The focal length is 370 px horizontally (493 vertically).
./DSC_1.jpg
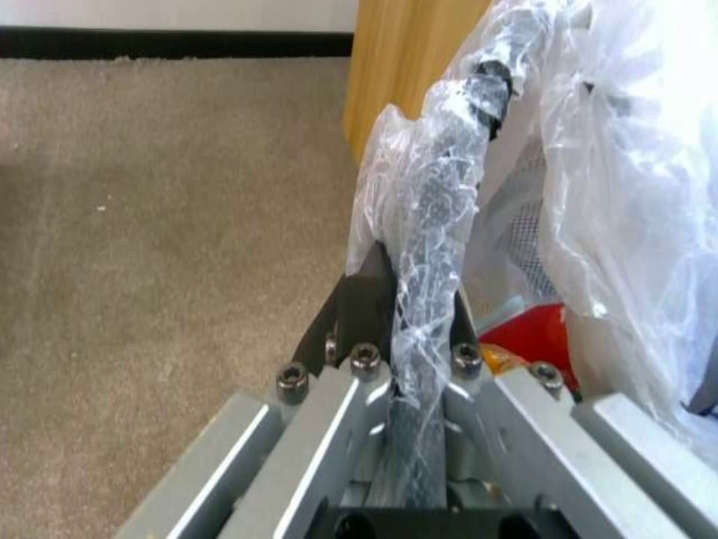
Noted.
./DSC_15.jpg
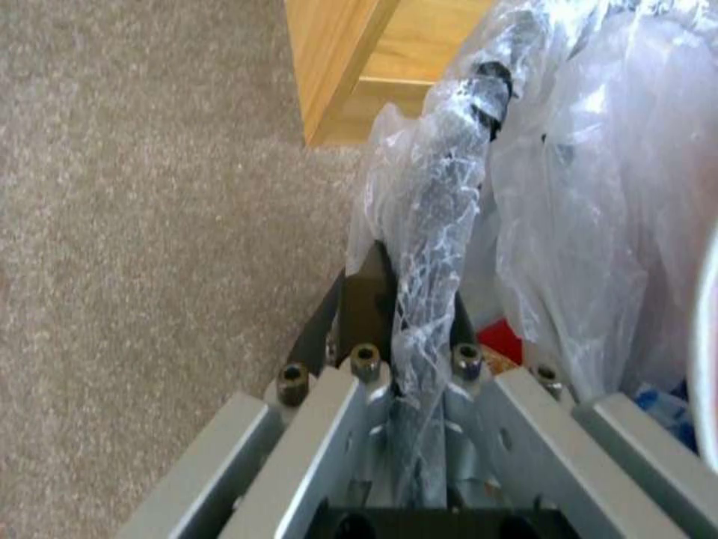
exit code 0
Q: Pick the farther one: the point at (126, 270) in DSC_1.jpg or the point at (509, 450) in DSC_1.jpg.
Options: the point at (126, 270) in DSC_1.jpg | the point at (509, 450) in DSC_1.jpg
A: the point at (126, 270) in DSC_1.jpg
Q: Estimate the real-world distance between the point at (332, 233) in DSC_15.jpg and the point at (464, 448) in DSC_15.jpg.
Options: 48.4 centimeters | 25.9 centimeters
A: 25.9 centimeters
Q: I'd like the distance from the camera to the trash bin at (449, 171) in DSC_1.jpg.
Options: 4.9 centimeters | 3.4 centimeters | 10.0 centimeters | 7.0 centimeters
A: 10.0 centimeters
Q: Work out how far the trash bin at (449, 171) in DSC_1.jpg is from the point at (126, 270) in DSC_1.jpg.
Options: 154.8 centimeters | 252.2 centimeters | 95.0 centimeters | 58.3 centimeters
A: 58.3 centimeters
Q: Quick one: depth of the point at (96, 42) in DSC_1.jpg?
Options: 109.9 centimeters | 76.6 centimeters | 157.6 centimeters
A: 76.6 centimeters
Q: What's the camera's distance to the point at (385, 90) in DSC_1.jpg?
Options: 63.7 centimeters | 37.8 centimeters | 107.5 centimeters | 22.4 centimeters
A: 63.7 centimeters
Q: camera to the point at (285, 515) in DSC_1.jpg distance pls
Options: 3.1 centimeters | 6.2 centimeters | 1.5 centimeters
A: 6.2 centimeters
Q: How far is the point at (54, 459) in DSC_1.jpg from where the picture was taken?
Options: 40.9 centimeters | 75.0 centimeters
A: 40.9 centimeters
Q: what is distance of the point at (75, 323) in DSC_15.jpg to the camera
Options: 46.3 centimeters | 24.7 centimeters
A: 24.7 centimeters
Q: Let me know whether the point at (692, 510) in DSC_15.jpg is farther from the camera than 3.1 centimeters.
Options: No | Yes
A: Yes
